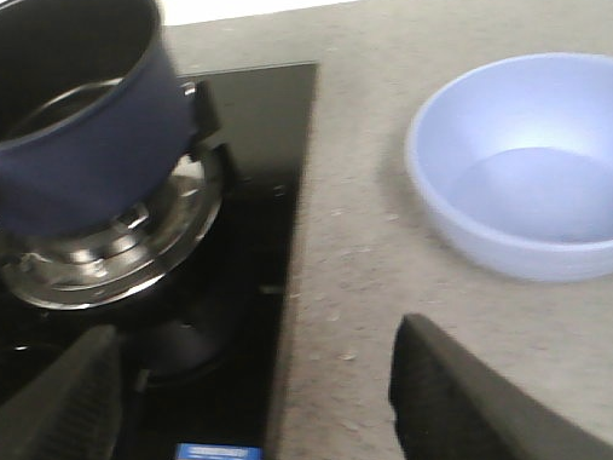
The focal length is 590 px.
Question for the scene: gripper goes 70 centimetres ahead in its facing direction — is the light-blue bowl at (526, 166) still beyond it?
no
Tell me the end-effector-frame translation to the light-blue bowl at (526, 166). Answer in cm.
It's 18.0 centimetres right, 4.5 centimetres down and 27.5 centimetres forward.
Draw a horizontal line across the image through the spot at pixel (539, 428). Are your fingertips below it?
No.
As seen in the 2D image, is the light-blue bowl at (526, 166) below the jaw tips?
No.
